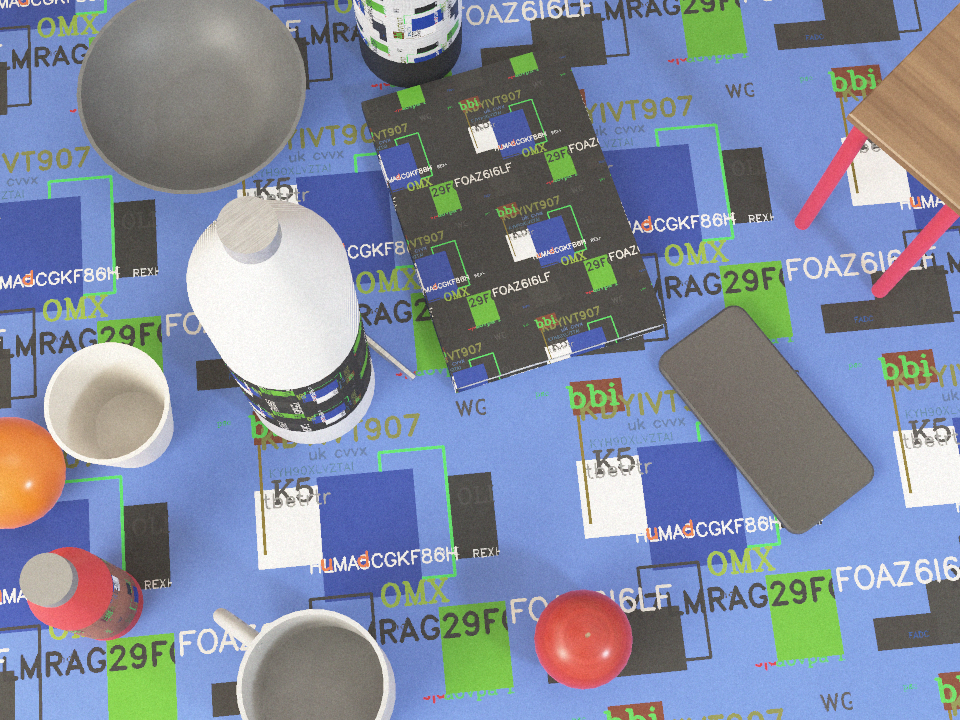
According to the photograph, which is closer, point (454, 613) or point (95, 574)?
point (95, 574)

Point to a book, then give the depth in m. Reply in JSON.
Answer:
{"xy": [511, 217], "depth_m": 1.018}

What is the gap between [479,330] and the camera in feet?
3.27

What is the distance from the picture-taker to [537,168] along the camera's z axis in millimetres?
1028

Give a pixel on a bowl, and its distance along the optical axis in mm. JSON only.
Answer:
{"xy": [191, 92], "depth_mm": 1051}

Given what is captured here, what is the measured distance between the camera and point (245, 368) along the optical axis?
803 mm

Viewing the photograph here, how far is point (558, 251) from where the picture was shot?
1.01m

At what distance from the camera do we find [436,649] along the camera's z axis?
0.95 m

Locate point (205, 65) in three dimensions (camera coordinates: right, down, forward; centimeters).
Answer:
(-20.2, -21.7, 105.6)

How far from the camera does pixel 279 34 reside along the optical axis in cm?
102.7

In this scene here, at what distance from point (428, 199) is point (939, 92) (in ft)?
1.17

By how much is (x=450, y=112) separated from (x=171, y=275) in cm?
23.2

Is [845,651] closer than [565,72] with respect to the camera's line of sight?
Yes

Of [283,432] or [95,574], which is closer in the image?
[95,574]

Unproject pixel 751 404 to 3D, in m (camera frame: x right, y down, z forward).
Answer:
(0.187, 0.031, 0.990)

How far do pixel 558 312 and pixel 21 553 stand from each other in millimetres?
400

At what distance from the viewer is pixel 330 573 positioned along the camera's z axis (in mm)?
964

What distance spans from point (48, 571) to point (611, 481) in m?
0.38

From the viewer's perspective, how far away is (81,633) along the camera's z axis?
2.918ft
